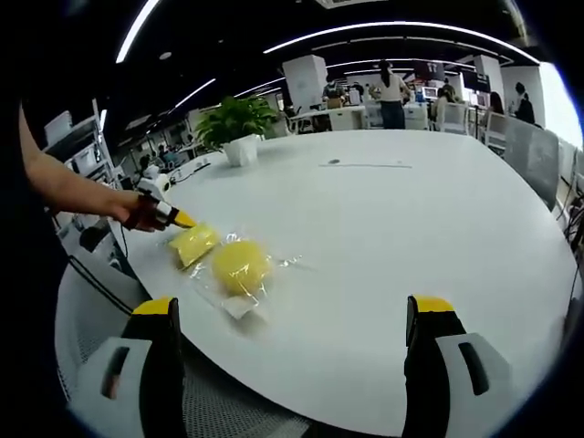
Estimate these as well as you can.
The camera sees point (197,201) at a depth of 61.4 centimetres.
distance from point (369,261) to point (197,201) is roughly 58.4 centimetres
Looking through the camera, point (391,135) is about 78.0 centimetres away.
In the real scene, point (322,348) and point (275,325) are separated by 6.3 centimetres, point to point.
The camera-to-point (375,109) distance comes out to 257.7 centimetres.
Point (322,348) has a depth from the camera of 16.3 centimetres.
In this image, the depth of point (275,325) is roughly 19.8 centimetres.
